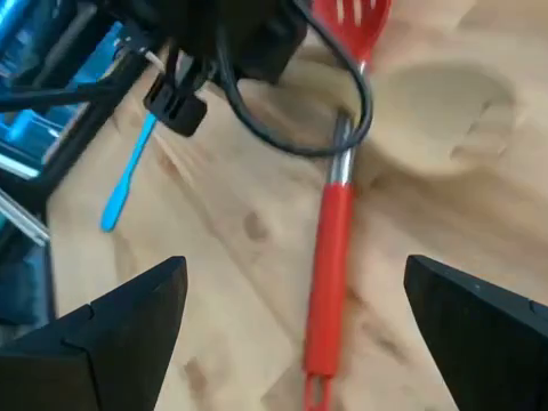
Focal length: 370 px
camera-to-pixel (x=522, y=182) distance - 19 centimeters
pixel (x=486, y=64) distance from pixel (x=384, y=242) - 13 centimeters
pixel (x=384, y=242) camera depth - 22 centimeters
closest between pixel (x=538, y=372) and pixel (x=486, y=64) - Pixel (x=538, y=372)
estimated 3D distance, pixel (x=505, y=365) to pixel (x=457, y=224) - 15 centimeters
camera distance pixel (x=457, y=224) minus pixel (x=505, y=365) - 13 centimeters
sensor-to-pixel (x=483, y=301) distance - 8 centimeters
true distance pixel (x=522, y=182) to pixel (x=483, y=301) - 15 centimeters
